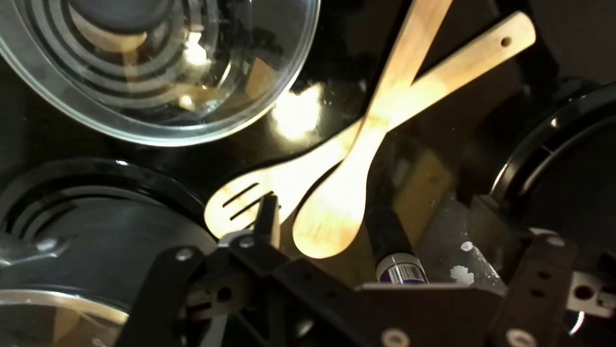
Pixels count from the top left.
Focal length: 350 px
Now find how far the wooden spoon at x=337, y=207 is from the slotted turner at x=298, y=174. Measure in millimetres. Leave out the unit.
47

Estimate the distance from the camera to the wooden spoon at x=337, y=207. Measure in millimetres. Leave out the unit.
311

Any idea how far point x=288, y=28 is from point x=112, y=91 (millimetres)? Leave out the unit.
139

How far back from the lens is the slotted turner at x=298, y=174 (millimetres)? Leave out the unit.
299

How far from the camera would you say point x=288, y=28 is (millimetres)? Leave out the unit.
248

